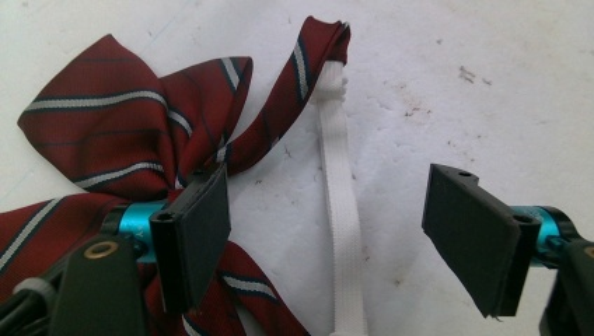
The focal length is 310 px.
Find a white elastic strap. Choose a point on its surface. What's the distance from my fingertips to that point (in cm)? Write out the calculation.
Where the fingertips would meet: pixel (322, 188), depth ≈ 11.4 cm
White elastic strap: pixel (349, 321), depth ≈ 11.6 cm
Ahead = object depth − fingertip depth = 11.6 − 11.4 = 0.2 cm
Right of the fingertips ≈ 1.1 cm
Down from the fingertips ≈ 5.1 cm
Distance = √(ahead² + right² + down²) = √(0.2² + 1.1² + 5.1²) = 5.2 cm
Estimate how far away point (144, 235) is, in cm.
7.4
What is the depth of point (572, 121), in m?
0.137
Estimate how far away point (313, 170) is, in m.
0.135
